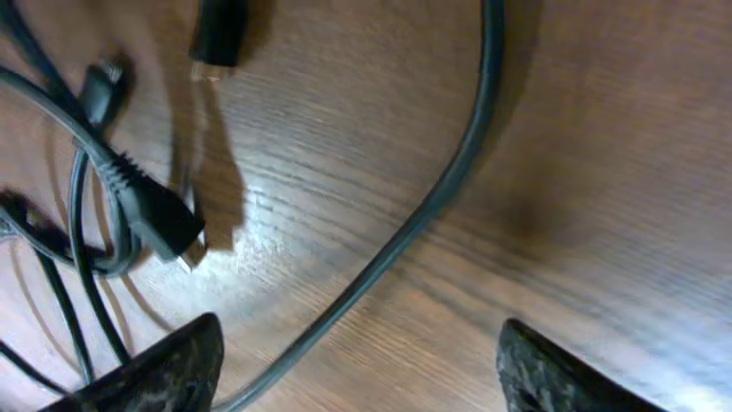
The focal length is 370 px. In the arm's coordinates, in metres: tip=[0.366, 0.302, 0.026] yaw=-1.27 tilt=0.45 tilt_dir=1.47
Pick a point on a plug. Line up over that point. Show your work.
Plug: at (217, 49)
Spot straight below the gripper: (405, 283)
Gap right in the image ≈ -0.064 m
Gap up in the image ≈ 0.076 m
Image right, in the arm's axes = (cos(yaw), sin(yaw)) = (cos(-1.27), sin(-1.27)) = (0.296, -0.955)
Image up, in the arm's axes = (-sin(yaw), cos(yaw)) = (0.955, 0.296)
Move = gap right × image right + gap up × image up = -0.064 × (0.296, -0.955) + 0.076 × (0.955, 0.296) = (0.054, 0.084) m
Goal = tip + move = (0.366, 0.302) + (0.054, 0.084) = (0.420, 0.386) m
Length of the move = √(0.054² + 0.084²) = 0.100 m
Lined up already (within 0.02 m)? 0.100 ≥ 0.02, so no
